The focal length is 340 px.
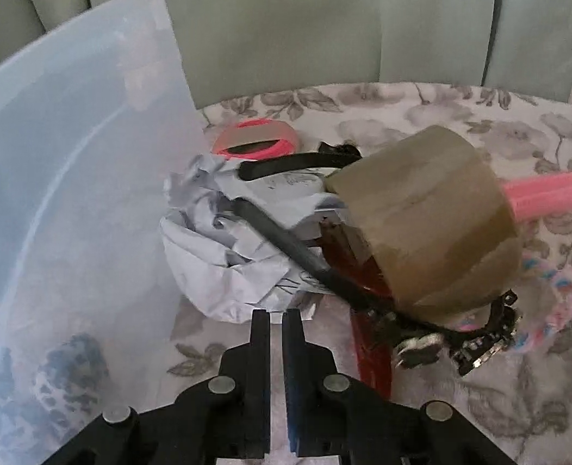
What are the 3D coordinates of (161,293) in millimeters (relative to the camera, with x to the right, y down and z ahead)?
(-70, 35, 178)

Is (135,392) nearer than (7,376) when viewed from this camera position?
No

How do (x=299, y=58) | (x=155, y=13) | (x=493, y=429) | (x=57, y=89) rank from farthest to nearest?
(x=299, y=58)
(x=155, y=13)
(x=493, y=429)
(x=57, y=89)

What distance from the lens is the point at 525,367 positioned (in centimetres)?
12.9

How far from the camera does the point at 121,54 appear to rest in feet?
0.396

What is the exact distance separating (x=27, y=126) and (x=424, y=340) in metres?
0.143

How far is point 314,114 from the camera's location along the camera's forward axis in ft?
1.014

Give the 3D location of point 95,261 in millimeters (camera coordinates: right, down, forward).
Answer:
(-78, 12, 122)

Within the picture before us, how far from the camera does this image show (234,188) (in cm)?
14.4

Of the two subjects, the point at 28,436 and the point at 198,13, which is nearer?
the point at 28,436

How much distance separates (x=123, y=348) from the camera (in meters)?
0.142

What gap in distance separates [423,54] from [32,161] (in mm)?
312

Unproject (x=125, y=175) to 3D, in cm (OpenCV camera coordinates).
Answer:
(-7.4, -2.7, 14.2)

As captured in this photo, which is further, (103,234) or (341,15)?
(341,15)

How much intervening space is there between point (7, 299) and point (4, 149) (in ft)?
0.145

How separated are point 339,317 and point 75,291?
129 millimetres

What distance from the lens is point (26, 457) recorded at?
0.218ft

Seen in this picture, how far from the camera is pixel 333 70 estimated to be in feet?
0.997

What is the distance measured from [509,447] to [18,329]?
0.672 ft

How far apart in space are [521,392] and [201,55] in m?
0.365

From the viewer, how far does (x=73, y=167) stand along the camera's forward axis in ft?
0.339

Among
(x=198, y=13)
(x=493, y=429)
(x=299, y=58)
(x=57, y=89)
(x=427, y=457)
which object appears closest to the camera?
(x=427, y=457)

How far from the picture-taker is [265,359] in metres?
0.090
